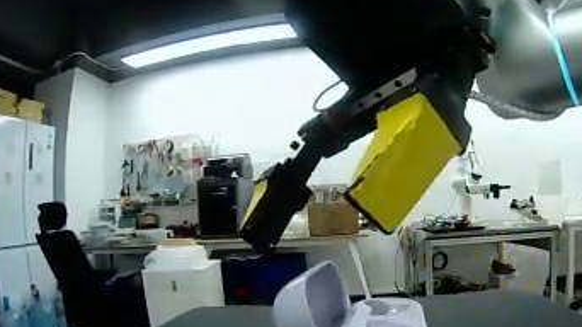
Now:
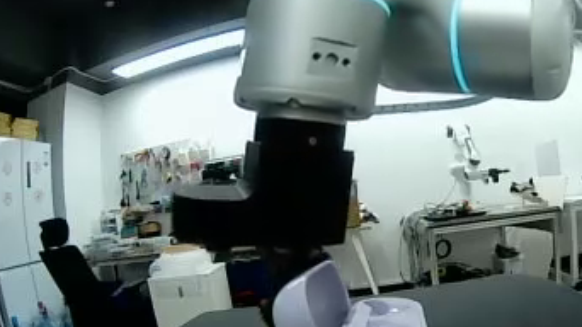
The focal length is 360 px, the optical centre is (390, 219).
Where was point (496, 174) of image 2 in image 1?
[497, 190]
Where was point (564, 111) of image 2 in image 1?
[568, 131]
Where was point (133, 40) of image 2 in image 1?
[145, 30]
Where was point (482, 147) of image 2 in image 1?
[485, 162]
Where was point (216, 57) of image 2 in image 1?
[225, 54]
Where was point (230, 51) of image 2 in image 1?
[240, 49]
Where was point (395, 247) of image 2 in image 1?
[392, 256]
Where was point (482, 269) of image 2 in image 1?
[477, 284]
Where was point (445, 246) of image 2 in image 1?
[441, 258]
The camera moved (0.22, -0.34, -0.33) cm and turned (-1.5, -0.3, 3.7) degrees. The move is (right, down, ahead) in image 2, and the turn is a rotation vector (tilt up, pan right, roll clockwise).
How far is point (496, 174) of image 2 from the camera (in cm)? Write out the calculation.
In image 1: (497, 190)
Lens distortion: small
With the camera's turn undone = (497, 190) rotated by (1.5, 0.3, -3.7) degrees = (497, 174)
Shift in x = 497 - 496 = 1 px, too small to triangulate
Estimated depth ≈ 257.7 cm
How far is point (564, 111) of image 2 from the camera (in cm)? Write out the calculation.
In image 1: (568, 131)
Lens distortion: too large to triangulate
Estimated depth ≈ 309.3 cm
